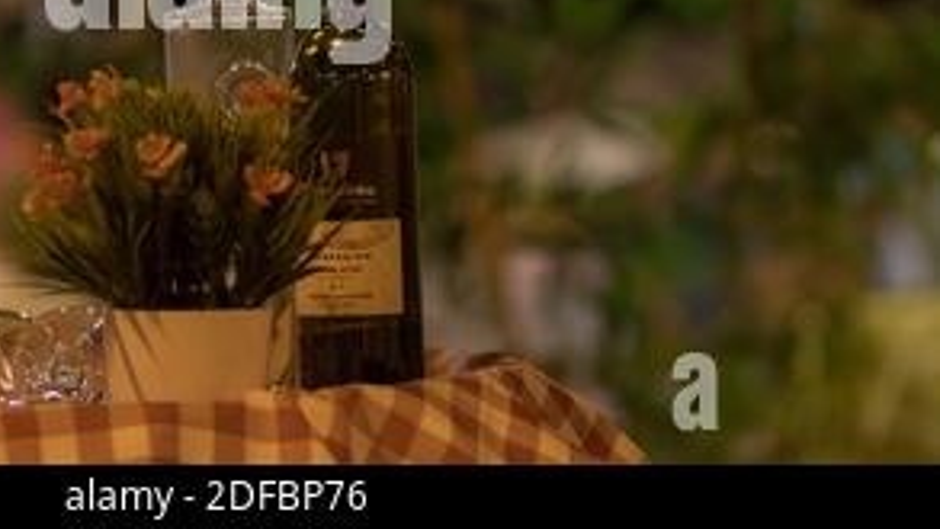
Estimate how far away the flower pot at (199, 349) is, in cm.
235.0
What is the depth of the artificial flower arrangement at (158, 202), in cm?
236.0
